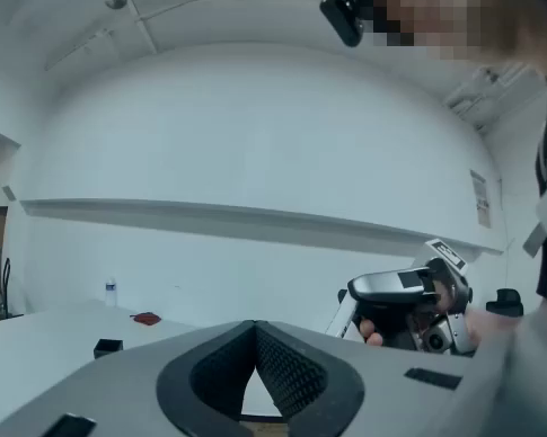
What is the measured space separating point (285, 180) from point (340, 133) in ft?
1.406

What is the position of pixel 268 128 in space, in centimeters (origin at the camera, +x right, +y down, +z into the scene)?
(-1.5, -48.5, 88.4)

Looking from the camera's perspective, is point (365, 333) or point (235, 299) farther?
point (235, 299)

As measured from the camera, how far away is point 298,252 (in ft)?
3.032

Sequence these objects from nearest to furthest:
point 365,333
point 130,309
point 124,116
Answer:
point 365,333
point 130,309
point 124,116

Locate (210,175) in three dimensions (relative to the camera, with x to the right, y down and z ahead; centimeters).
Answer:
(-31.4, -22.7, 82.1)

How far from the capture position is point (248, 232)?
920 mm

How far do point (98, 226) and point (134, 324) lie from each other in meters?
0.750

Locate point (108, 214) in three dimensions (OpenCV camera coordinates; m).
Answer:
(-1.111, -0.063, 0.851)

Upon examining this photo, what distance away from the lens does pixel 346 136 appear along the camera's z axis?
2.956ft

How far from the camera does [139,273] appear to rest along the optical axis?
806 millimetres

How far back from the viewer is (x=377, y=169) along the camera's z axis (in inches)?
35.29

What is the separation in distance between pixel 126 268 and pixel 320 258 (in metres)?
1.191

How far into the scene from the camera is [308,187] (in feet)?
2.760

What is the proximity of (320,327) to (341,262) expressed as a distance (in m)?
0.391

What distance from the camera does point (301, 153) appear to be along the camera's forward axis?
0.868m

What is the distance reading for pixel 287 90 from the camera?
93.2cm

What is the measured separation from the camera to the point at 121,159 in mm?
805

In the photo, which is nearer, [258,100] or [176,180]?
[176,180]

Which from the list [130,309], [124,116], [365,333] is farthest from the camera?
[124,116]

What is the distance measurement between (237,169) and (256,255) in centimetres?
46.1

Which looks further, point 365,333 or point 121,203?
point 121,203

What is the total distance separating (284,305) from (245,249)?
0.385 metres
